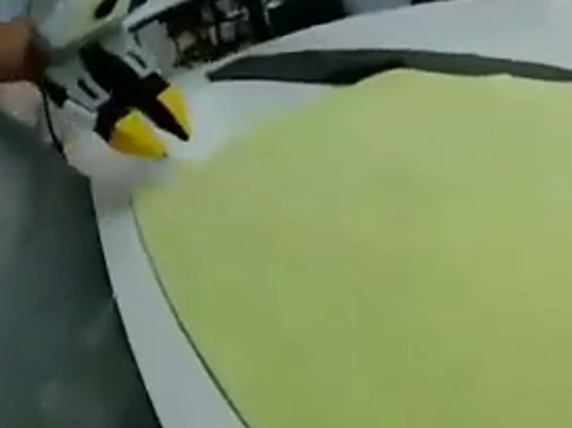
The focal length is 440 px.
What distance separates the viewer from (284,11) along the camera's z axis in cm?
267.5

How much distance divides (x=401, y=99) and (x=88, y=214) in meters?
0.289

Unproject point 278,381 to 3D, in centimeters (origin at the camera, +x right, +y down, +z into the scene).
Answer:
(-0.5, 6.8, 17.6)

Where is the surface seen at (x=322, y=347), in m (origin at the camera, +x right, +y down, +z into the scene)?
(0.015, 0.057, 0.183)

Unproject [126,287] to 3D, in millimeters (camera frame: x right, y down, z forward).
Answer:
(-104, 38, 269)

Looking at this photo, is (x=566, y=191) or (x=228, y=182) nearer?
(x=566, y=191)

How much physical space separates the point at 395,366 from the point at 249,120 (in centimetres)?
31.3

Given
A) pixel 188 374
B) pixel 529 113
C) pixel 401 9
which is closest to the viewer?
pixel 188 374

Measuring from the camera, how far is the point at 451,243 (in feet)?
0.701

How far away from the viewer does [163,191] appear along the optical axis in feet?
1.160

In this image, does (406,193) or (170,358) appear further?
(406,193)

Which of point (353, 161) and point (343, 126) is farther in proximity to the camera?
point (343, 126)

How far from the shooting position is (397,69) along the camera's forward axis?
0.451 m

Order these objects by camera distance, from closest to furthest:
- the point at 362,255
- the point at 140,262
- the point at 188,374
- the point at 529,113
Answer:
the point at 188,374 < the point at 362,255 < the point at 140,262 < the point at 529,113

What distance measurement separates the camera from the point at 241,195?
1.010ft

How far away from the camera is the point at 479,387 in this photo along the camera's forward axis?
145mm

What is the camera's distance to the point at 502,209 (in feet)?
0.740

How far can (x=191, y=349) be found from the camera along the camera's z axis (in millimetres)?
207

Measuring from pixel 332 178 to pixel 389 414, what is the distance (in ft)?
0.567

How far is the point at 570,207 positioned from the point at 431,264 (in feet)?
0.307

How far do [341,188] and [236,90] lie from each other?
0.297m

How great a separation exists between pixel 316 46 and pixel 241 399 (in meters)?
0.549

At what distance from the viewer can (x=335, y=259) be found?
0.226 m
